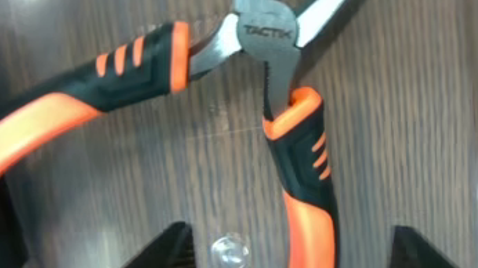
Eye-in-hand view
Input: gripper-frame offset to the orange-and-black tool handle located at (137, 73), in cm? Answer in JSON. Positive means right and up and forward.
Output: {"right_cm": -3.7, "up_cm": 2.8, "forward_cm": 2.6}
